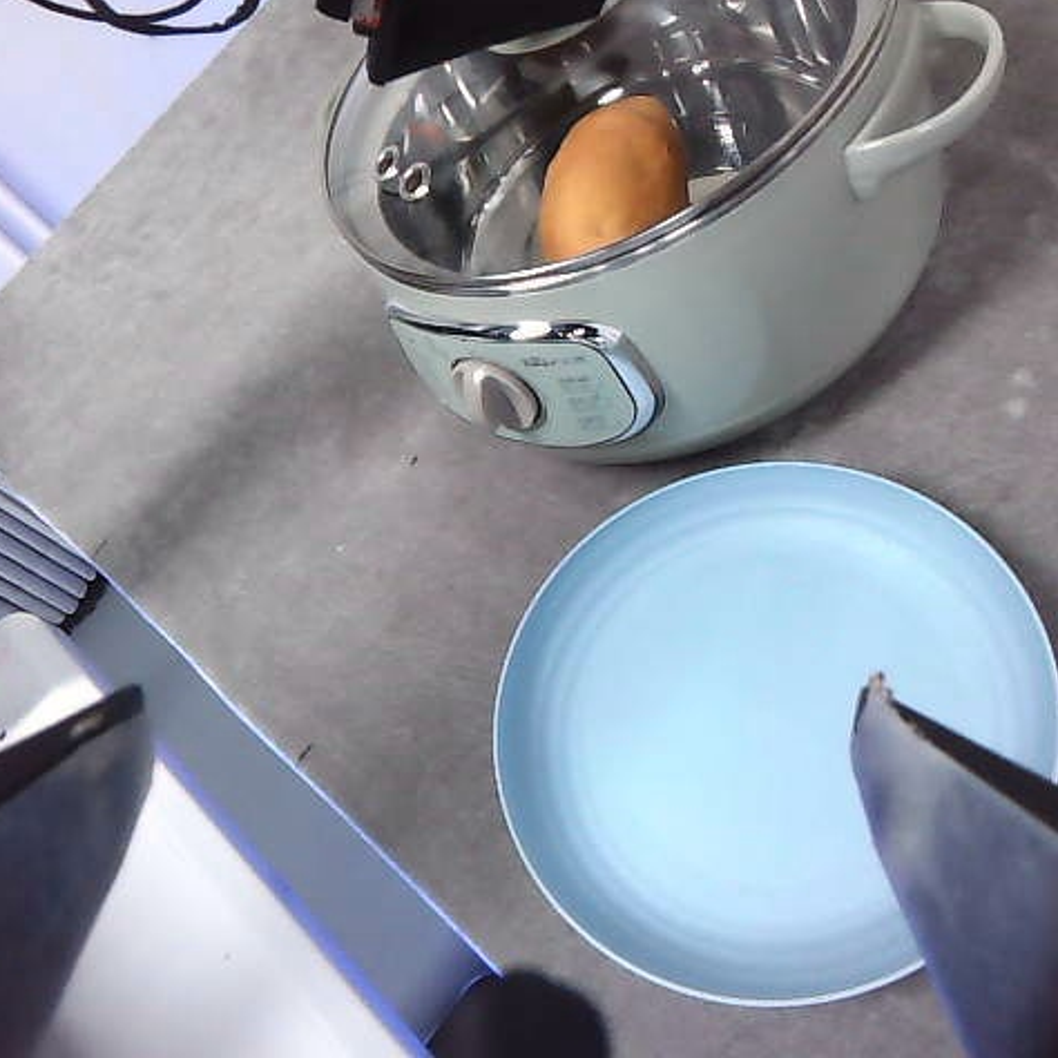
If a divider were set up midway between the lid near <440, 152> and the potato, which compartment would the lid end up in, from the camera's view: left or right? left
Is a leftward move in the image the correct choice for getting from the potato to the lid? yes
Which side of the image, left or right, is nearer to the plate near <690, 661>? right
